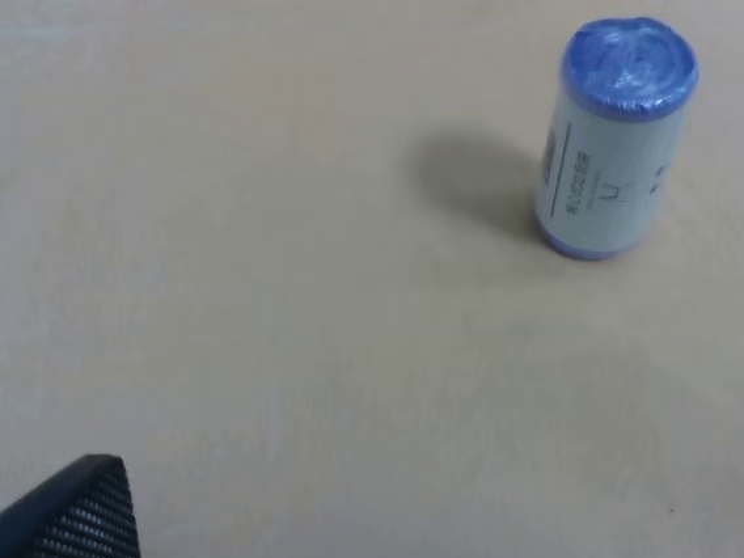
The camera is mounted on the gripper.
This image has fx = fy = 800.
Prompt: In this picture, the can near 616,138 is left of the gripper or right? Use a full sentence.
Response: The can near 616,138 is positioned to the gripper's right.

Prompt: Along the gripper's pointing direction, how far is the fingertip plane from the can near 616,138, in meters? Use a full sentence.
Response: The can near 616,138 lies ahead of the gripper tips, along the gripper axis, by 0.277 m.

